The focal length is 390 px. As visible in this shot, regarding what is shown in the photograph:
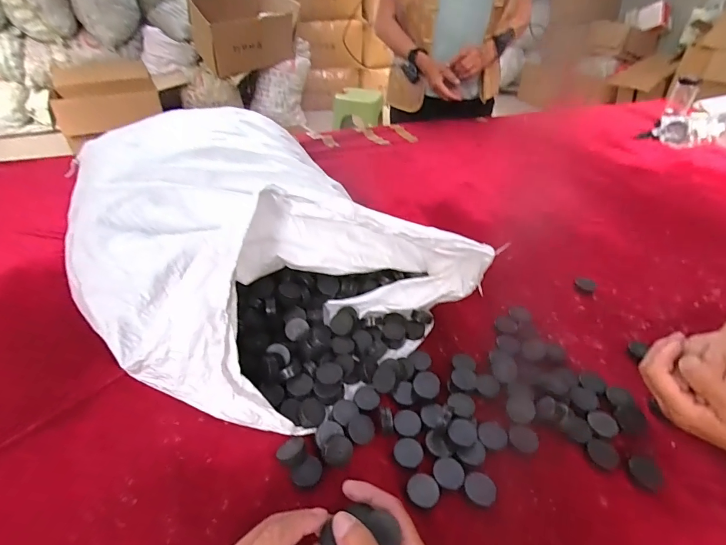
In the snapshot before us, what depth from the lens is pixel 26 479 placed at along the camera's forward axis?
0.419 meters

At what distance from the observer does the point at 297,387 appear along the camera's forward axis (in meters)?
0.496

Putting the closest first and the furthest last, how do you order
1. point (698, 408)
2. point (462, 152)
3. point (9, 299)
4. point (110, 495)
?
point (698, 408) < point (110, 495) < point (9, 299) < point (462, 152)

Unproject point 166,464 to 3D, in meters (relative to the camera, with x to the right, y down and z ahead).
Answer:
(-0.214, 0.210, 0.430)

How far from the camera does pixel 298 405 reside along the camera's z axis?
1.526 feet

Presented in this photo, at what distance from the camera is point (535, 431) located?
457 millimetres

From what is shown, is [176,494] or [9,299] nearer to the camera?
[176,494]

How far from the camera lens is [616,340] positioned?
0.596 m

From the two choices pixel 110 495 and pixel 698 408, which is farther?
pixel 110 495

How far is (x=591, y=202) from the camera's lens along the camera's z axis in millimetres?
950

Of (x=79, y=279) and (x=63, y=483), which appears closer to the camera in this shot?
(x=63, y=483)

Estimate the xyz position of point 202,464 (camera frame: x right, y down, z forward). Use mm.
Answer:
(-176, 210, 431)

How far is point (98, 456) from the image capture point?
0.437 metres

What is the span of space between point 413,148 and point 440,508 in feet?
3.158

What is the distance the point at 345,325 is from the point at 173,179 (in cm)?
34.5

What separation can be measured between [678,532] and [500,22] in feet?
4.506

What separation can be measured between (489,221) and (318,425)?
606 mm

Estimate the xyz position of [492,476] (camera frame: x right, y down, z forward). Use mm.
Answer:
(140, 219, 424)

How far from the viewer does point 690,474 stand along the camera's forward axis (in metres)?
0.431

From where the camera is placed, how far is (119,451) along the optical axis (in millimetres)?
445

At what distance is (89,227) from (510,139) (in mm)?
1188

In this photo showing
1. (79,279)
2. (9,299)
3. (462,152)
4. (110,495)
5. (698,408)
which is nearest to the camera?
(698,408)

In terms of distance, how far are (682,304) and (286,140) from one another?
0.780m
